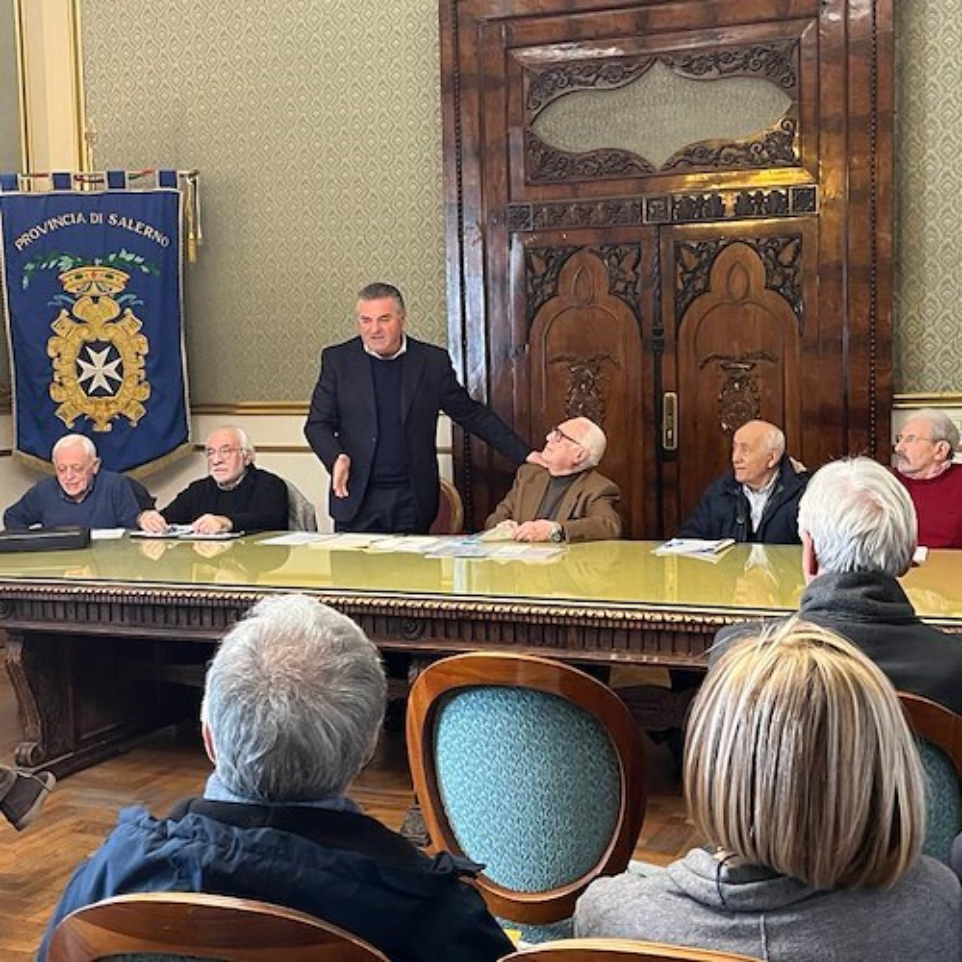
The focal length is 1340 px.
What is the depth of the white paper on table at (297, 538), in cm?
448.0
